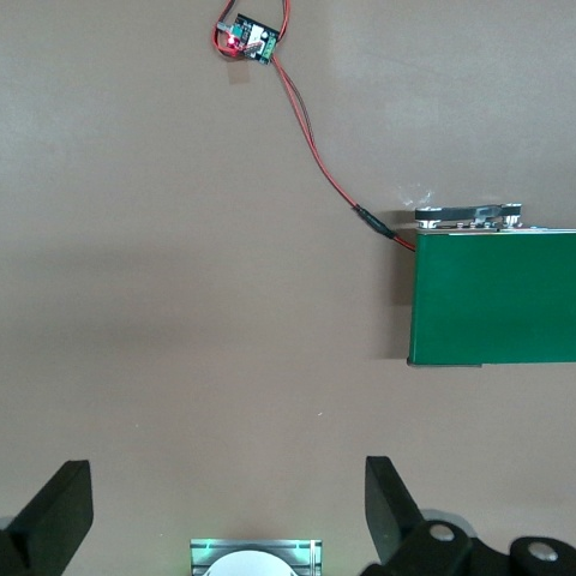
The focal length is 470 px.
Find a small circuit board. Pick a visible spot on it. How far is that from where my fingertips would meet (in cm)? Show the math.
Where the fingertips would meet: at (231, 469), depth: about 16.4 cm
Small circuit board: at (250, 36), depth: about 49.3 cm
Forward = object depth - fingertip depth = 49.3 - 16.4 = 32.9 cm
Right of the fingertips: about -0.1 cm
Down from the fingertips: about -33.6 cm
Straight-line distance = sqrt(forward^2 + right^2 + down^2) = sqrt(32.9^2 + (-0.1)^2 + (-33.6)^2) = 47.0 cm
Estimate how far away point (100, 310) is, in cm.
59.3
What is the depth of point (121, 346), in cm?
60.6
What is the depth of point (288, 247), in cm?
56.5
